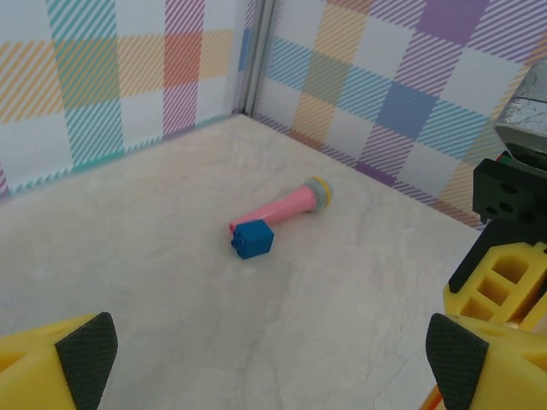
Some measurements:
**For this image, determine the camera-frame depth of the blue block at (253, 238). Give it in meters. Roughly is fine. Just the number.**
0.40

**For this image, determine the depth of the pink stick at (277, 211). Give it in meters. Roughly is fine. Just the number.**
0.46

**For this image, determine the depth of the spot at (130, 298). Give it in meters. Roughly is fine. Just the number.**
0.34

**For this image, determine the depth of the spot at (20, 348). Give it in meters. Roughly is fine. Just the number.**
0.07

